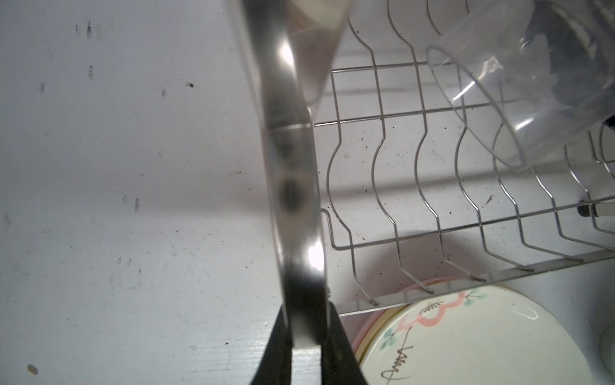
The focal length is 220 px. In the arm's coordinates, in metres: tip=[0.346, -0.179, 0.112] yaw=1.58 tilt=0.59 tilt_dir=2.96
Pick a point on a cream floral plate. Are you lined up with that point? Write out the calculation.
Cream floral plate: pixel (466, 336)
Spot straight below the gripper: (289, 261)
Error right in the image ≈ 0.141 m
Error up in the image ≈ -0.052 m
Image right, in the arm's axes = (cos(yaw), sin(yaw)) = (cos(1.58), sin(1.58)) = (-0.009, 1.000)
Image up, in the arm's axes = (-sin(yaw), cos(yaw)) = (-1.000, -0.009)
Move = error right * image right + error up * image up = 0.141 * (-0.009, 1.000) + (-0.052) * (-1.000, -0.009) = (0.051, 0.141) m
Target = tip + move = (0.346, -0.179) + (0.051, 0.141) = (0.397, -0.038) m
Length of the move = sqrt(0.051^2 + 0.141^2) = 0.150 m
Lined up (within 0.02 m)? 0.150 >= 0.02, so no
